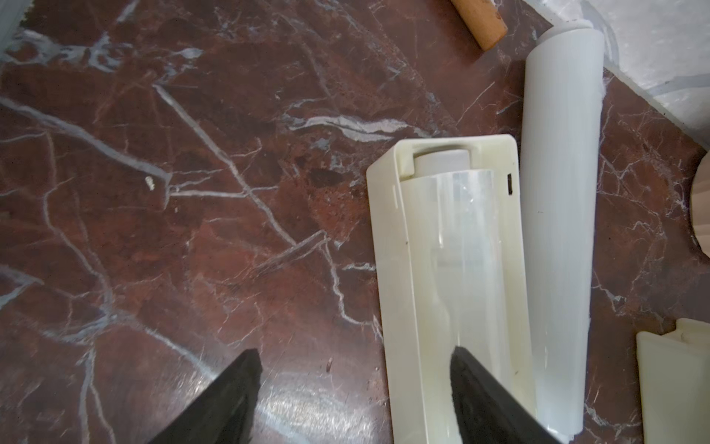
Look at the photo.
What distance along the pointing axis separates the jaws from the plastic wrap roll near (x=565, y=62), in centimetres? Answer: ~18.0 cm
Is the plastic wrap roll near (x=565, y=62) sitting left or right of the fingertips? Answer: right
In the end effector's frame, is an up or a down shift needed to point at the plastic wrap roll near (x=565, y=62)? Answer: up
